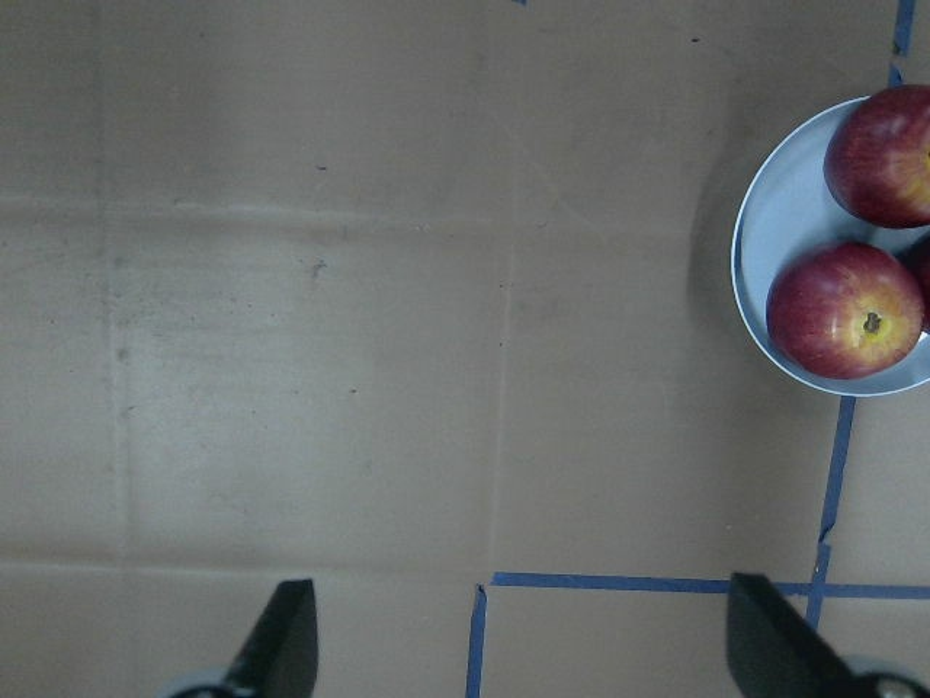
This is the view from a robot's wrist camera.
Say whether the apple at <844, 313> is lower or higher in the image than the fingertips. The apple at <844, 313> is higher in the image.
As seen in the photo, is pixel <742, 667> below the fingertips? Yes.
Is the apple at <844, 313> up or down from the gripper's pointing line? Move up.
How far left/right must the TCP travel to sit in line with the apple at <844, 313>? 19.2 cm right, approximately.
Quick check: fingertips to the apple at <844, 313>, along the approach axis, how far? 21.0 cm ahead.
